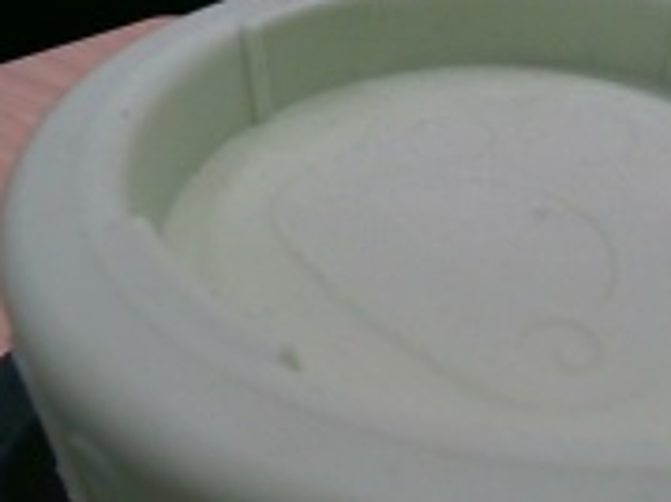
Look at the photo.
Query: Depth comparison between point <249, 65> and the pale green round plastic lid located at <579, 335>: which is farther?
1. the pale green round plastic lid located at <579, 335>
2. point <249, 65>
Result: 2.
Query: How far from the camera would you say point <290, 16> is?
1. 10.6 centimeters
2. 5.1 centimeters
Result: 1.
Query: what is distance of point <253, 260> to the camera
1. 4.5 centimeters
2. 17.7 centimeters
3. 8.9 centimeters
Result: 3.
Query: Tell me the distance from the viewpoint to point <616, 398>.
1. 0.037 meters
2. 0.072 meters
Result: 2.
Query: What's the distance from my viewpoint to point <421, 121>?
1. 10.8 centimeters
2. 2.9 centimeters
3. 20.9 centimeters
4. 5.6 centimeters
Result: 1.
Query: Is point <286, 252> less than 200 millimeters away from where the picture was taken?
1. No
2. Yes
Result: 2.
